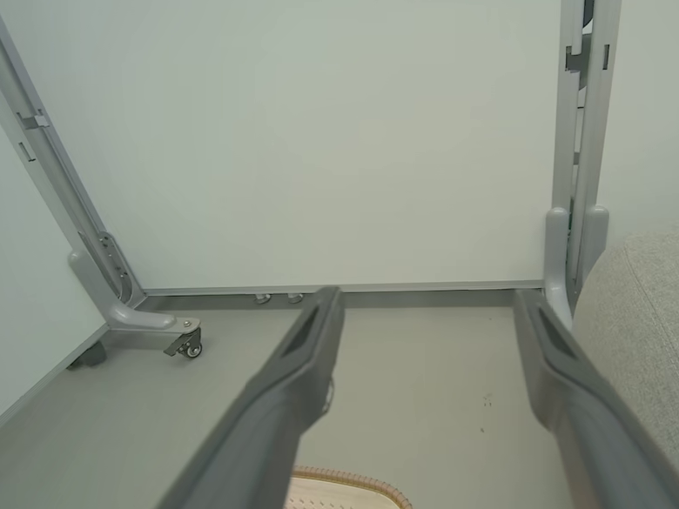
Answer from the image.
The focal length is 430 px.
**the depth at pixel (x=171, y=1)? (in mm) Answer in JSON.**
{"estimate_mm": 747}

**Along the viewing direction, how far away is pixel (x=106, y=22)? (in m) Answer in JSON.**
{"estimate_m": 0.799}

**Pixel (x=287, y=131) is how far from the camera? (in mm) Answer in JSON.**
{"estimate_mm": 805}

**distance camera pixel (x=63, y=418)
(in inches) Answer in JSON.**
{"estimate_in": 35.9}

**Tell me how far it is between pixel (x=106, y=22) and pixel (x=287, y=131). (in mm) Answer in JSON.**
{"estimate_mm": 351}

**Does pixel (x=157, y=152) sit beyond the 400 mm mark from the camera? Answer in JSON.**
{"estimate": true}

